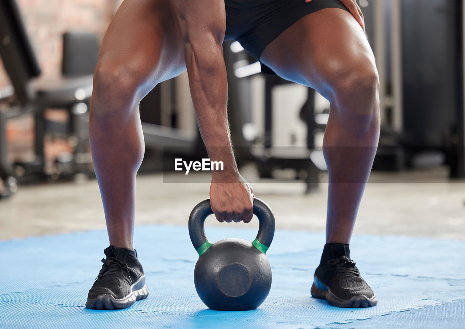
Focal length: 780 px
[request] What's the spatial distance between the black ankle sock at pixel (335, 251) and the black sneaker at pixel (340, 279)?
[reply] 0.09 m
[request] Camera distance of the kettlebell at pixel (232, 263)?
[reply] 1.83 m
[request] So is point (335, 187) further from the camera than 2.8 m, would you say?
[reply] No
[request] Distance between point (199, 46) and the kettlebell at pixel (232, 263) please
[reply] 0.52 m
[request] What distance separates point (335, 187) from point (112, 44)?
[reply] 0.68 m
[request] Depth estimate for the black sneaker at pixel (340, 279), please.
[reply] 1.95 m
